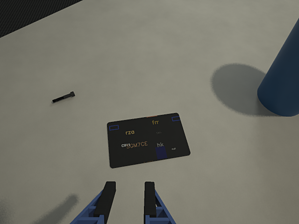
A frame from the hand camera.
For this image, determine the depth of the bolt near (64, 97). The bolt near (64, 97) sits about 22.9 cm away.
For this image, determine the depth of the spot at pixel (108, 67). The spot at pixel (108, 67) sits about 26.4 cm away.
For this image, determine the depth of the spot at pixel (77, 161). The spot at pixel (77, 161) sits about 19.2 cm away.
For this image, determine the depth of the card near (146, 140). The card near (146, 140) sits about 20.7 cm away.
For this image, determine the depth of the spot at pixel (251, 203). The spot at pixel (251, 203) sits about 17.7 cm away.
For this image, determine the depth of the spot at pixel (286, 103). The spot at pixel (286, 103) sits about 21.0 cm away.
